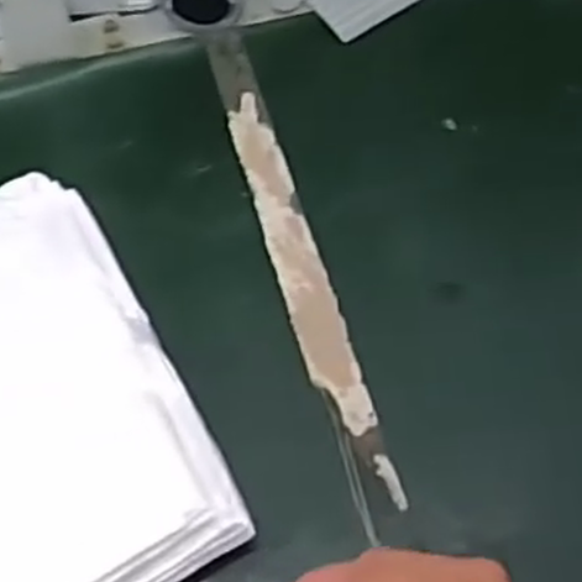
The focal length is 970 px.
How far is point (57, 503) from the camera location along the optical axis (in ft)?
1.571

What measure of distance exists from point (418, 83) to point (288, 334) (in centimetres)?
19.8

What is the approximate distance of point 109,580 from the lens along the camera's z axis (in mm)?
465

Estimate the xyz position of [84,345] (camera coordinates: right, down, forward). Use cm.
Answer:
(-10.6, 2.6, 51.2)

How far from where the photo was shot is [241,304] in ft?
1.836

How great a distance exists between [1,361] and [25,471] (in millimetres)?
58

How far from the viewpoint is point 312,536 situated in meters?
0.505

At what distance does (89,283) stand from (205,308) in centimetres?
7.0

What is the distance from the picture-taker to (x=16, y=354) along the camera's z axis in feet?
1.675

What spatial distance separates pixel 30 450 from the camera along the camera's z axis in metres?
0.491

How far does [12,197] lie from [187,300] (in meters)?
0.114

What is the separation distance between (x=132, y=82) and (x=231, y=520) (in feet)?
0.935

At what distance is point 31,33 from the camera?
25.14 inches

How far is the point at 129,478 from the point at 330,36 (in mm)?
326

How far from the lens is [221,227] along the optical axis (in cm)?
58.1

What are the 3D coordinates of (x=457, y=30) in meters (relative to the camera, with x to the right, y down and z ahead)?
(0.115, -0.179, 0.644)

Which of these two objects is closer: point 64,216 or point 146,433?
point 146,433

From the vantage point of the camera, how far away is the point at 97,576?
463mm

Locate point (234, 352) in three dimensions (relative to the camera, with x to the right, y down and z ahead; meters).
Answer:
(-0.031, 0.032, 0.546)
